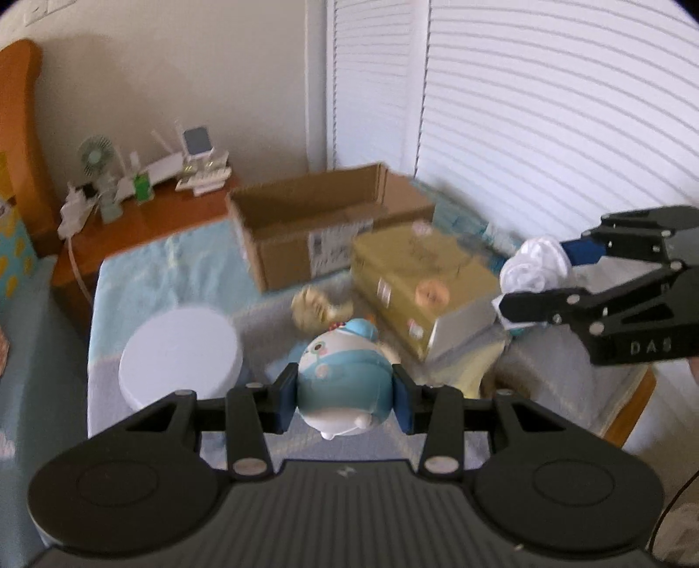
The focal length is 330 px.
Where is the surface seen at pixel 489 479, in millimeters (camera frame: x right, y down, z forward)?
(29, 37, 52)

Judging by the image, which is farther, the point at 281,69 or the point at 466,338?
the point at 281,69

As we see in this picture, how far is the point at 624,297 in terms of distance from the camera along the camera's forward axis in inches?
4.23

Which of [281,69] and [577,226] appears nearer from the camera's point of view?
[577,226]

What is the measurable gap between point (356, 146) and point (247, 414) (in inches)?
35.32

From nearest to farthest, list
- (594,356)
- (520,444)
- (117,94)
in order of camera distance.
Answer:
(520,444), (594,356), (117,94)

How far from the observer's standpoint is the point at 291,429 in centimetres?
24.1

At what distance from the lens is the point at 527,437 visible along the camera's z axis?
0.064 m

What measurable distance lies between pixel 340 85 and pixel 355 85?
0.311 ft

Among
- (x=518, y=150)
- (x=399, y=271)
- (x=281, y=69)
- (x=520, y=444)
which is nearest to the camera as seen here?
(x=520, y=444)

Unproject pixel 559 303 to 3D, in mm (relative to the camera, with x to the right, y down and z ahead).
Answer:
(107, 5, 137)

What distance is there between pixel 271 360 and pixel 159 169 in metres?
0.730

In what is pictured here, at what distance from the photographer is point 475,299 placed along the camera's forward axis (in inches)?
10.37

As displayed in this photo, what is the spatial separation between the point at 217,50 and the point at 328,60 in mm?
333

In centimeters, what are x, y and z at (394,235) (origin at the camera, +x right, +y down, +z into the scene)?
(5.0, -6.0, 32.9)

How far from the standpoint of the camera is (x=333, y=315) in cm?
28.3

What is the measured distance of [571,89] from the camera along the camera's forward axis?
10.48 inches

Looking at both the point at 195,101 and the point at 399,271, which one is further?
the point at 195,101

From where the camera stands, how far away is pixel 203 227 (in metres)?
0.453

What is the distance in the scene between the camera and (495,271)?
362 millimetres

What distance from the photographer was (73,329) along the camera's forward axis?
53.7cm

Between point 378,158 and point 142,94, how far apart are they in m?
0.695

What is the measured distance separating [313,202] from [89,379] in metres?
0.369
